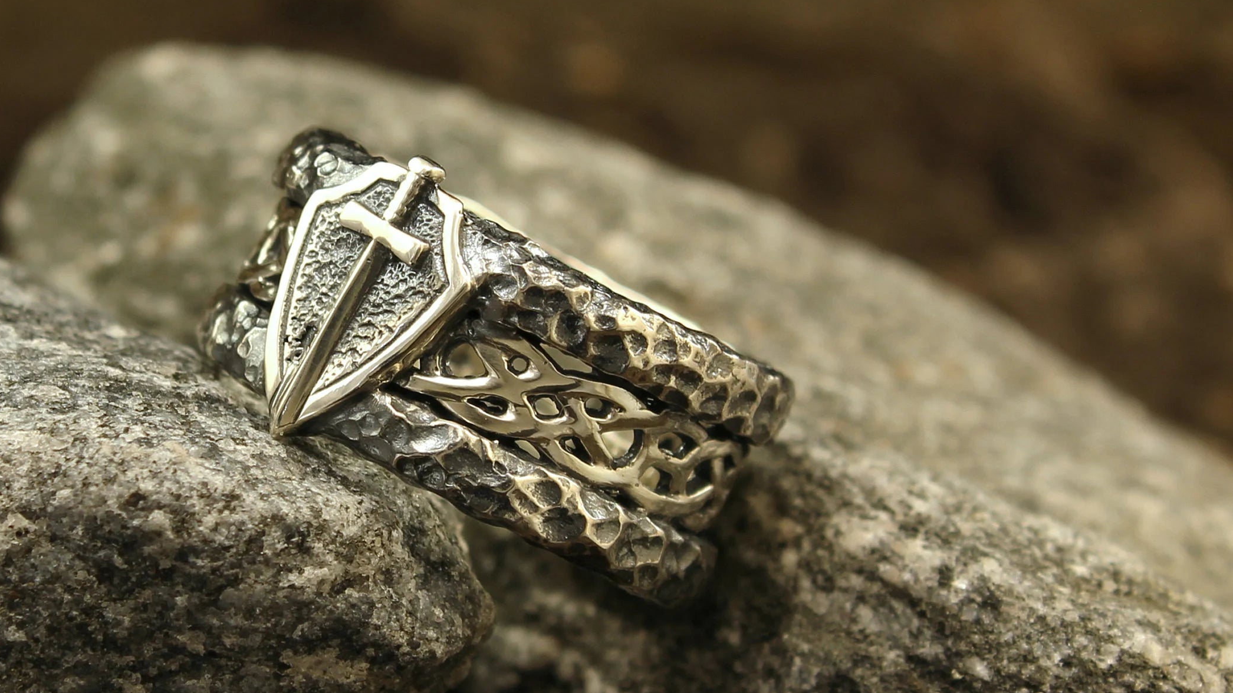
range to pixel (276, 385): 89 mm
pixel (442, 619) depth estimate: 85 mm
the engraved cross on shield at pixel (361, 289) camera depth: 90 mm
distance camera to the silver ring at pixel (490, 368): 91 mm
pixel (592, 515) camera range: 88 mm
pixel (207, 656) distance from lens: 82 mm
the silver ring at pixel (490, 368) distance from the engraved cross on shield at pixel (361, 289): 6 mm
